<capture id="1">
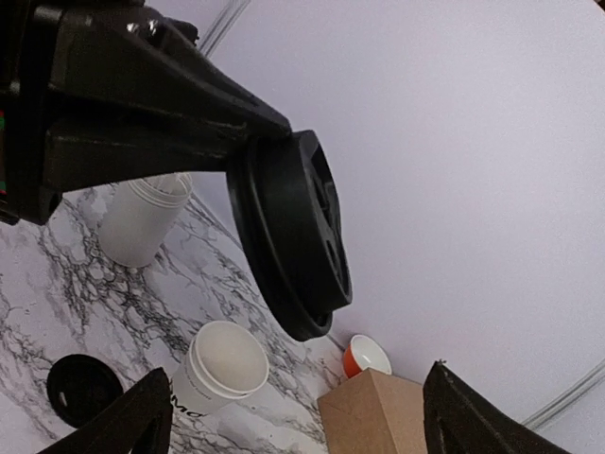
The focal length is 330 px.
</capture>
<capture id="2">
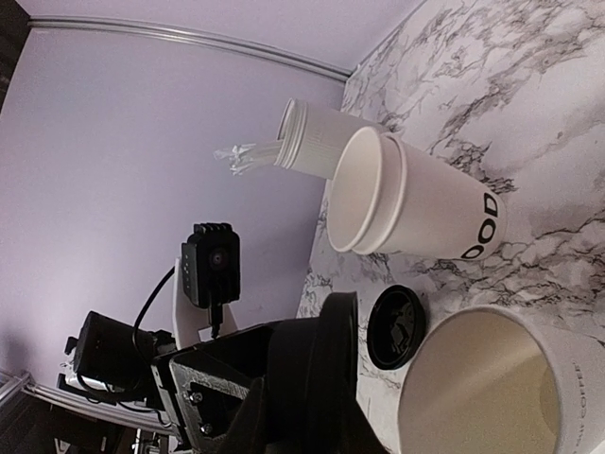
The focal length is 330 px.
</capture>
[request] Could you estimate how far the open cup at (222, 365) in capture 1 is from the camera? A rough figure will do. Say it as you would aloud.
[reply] thirteen inches
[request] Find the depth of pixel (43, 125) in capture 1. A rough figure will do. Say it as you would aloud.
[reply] three inches
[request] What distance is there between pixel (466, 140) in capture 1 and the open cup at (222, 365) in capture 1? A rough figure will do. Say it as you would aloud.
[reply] twenty-two inches
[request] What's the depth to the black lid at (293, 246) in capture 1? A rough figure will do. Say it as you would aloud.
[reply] four inches
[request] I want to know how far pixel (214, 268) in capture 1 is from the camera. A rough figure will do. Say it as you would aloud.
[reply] twenty-four inches
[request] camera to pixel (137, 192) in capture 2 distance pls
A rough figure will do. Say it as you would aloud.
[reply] twenty-eight inches
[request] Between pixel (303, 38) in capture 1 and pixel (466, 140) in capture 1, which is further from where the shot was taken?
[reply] pixel (303, 38) in capture 1
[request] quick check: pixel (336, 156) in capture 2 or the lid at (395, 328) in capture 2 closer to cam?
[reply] the lid at (395, 328) in capture 2
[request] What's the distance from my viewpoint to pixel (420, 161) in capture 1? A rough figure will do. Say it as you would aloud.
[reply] twenty-three inches
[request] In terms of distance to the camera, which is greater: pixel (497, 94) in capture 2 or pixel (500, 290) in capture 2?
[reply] pixel (497, 94) in capture 2
